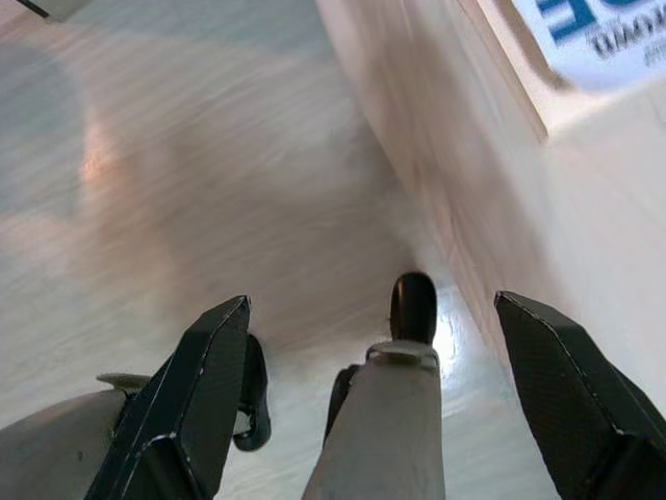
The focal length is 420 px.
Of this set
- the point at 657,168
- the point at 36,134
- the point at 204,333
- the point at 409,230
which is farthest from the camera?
the point at 36,134

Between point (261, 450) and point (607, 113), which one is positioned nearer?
point (607, 113)

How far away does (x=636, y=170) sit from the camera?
0.571 ft

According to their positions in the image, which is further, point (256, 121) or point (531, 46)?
point (256, 121)

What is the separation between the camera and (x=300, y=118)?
0.686 m

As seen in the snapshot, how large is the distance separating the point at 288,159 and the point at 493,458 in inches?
21.29

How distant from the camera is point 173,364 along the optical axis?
7.8 cm

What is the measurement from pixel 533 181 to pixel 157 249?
70.3cm

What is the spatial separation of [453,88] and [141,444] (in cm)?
21.0

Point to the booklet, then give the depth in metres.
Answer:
(603, 42), 0.182 metres

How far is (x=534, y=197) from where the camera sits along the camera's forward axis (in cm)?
19.2

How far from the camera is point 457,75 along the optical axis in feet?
0.696

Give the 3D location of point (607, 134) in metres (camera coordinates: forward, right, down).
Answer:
(0.178, 0.117, -0.046)

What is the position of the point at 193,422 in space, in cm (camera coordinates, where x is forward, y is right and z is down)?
(7.2, -2.4, 3.1)

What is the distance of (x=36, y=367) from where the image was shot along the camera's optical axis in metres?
0.785

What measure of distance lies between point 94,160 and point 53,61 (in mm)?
232

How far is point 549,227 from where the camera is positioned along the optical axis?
187 millimetres

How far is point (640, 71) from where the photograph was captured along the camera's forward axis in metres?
0.178
